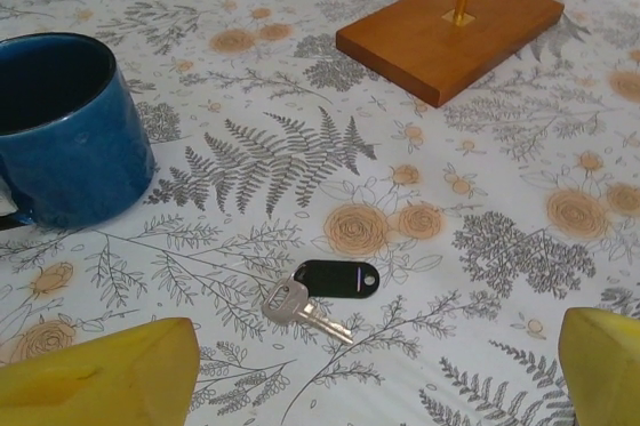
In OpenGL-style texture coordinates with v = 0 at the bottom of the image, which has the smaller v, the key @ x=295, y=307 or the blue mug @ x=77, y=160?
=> The key
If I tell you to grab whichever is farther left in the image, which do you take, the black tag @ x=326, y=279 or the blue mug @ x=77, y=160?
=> The blue mug
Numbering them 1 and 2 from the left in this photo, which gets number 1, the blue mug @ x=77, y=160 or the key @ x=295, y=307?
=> The blue mug
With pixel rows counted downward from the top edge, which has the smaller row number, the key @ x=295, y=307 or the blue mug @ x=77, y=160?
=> The blue mug
